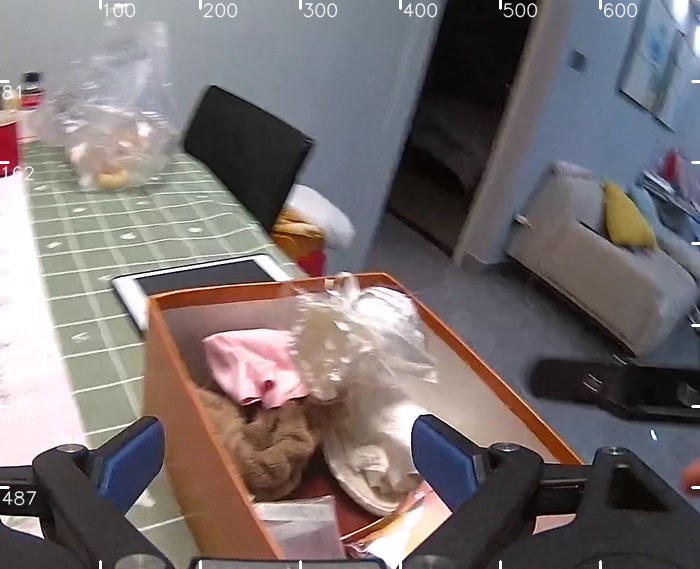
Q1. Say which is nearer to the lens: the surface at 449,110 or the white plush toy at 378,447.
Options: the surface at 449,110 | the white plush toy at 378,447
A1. the white plush toy at 378,447

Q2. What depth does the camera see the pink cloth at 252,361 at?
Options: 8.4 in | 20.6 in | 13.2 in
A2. 13.2 in

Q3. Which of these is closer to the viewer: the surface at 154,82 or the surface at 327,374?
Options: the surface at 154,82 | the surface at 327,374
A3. the surface at 327,374

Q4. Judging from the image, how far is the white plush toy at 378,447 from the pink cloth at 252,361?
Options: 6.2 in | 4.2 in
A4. 4.2 in

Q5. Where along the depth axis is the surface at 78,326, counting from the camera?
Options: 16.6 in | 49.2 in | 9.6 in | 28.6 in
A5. 16.6 in

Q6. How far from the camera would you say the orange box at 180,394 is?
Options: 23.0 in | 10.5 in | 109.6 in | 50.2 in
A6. 10.5 in

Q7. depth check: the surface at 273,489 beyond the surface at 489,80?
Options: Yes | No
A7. No

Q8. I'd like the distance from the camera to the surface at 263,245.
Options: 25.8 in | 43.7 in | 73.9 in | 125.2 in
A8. 25.8 in

